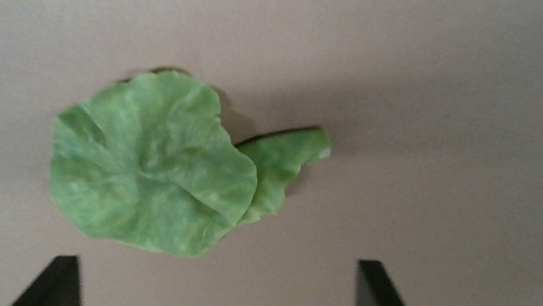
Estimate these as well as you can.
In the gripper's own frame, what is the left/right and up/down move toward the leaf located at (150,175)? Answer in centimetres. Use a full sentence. The gripper is lined up with the leaf located at (150,175) once it moves 4.2 cm left and 1.7 cm up.
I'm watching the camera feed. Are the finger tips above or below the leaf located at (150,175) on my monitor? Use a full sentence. The finger tips appear below the leaf located at (150,175) in the picture.
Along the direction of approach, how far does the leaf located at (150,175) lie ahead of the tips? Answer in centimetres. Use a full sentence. The along-axis distance from the fingertips to the leaf located at (150,175) works out to 9.0 cm.
